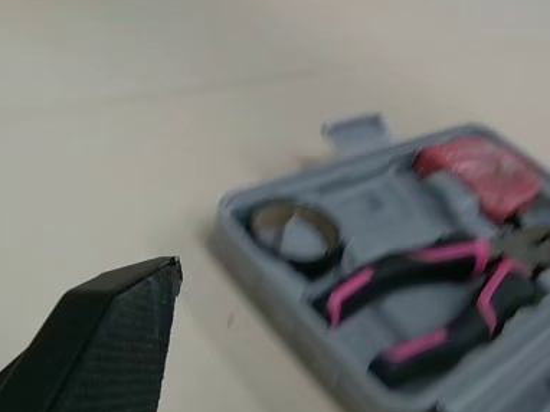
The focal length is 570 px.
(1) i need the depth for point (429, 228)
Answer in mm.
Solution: 276 mm
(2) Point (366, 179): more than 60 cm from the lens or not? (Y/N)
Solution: N
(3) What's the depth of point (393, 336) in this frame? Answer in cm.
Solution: 21.4 cm
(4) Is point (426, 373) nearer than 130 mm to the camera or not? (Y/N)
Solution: N
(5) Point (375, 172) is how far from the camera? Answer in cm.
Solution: 29.9 cm
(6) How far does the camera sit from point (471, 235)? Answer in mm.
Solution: 268 mm
